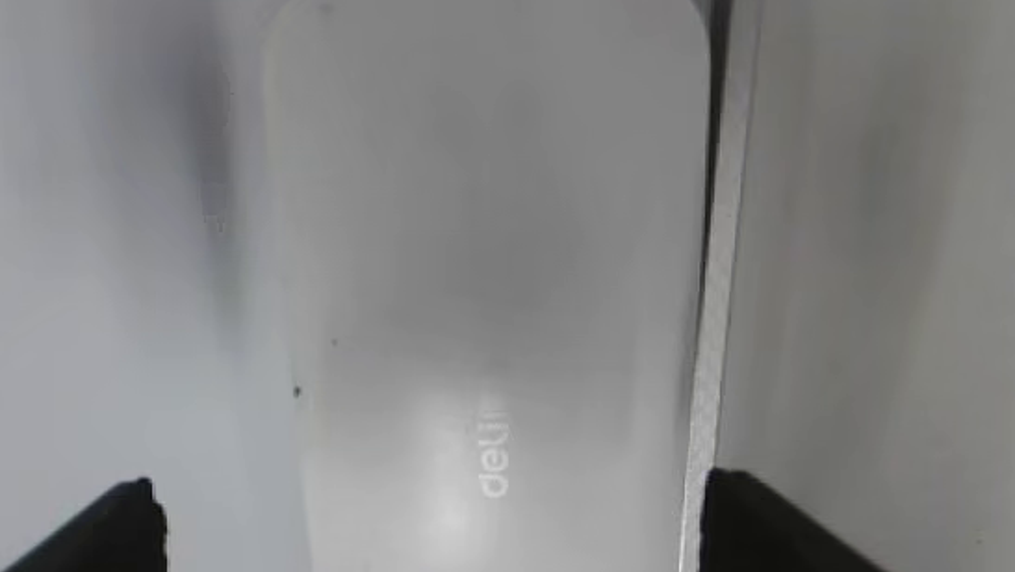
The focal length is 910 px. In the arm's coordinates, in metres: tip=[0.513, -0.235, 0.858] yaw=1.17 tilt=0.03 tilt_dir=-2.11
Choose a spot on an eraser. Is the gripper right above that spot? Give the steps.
Eraser: at (490, 325)
Spot straight below the gripper: (430, 453)
Error right in the picture ≈ 0.009 m
Error up in the picture ≈ 0.020 m
Picture right, in the arm's axes = (cos(yaw), sin(yaw)) = (cos(1.17), sin(1.17)) = (0.390, 0.921)
Picture up, in the arm's axes = (-sin(yaw), cos(yaw)) = (-0.921, 0.390)
Move = error right · picture right + error up · picture up = 0.009 · (0.390, 0.921) + 0.020 · (-0.921, 0.390) = (-0.015, 0.016) m
New position = tip + move = (0.513, -0.235) + (-0.015, 0.016) = (0.498, -0.219) m
Distance to move = √((-0.015)² + 0.016²) = 0.022 m
Lined up (within 0.02 m)? 0.022 ≥ 0.02, so no
